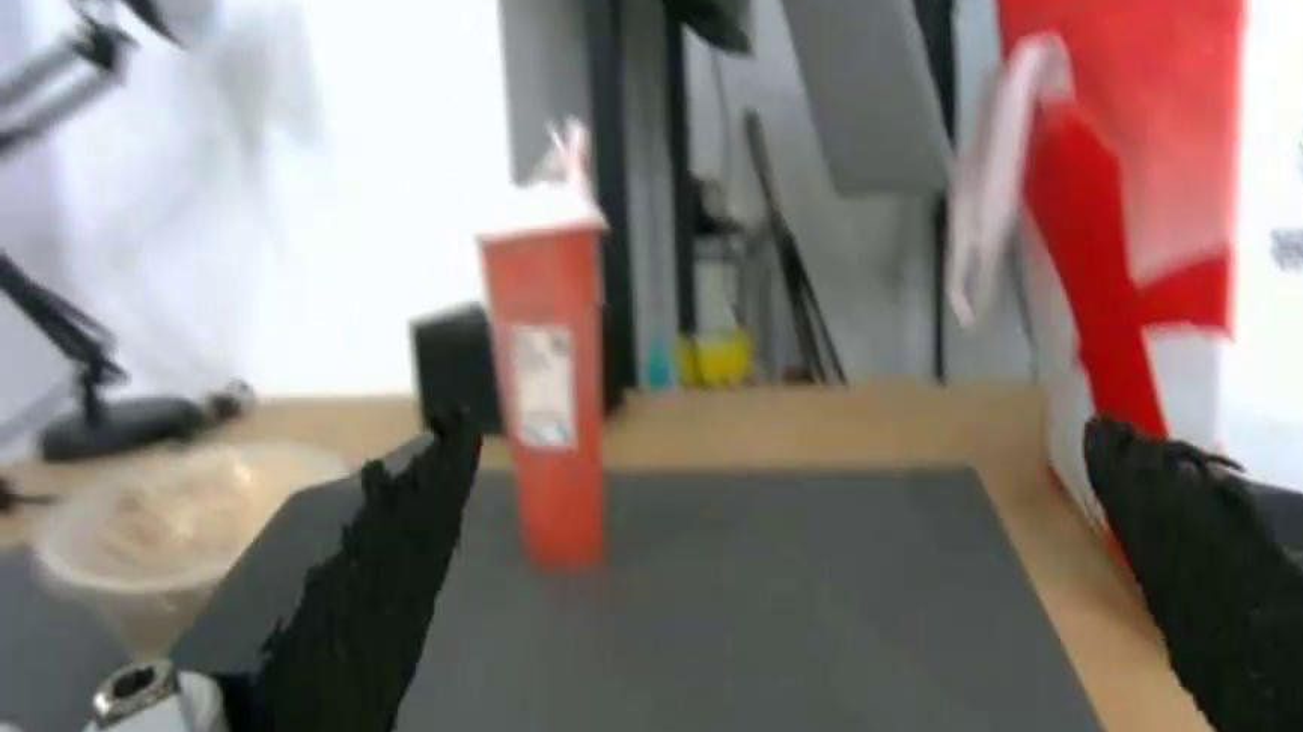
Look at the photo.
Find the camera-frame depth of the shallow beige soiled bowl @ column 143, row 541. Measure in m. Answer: 0.46 meters.
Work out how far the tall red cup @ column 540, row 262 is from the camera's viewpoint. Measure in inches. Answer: The depth is 18 inches.
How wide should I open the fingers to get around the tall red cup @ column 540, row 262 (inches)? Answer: roughly 3 inches
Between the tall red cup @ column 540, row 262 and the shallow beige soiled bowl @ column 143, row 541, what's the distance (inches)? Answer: That's roughly 11 inches.
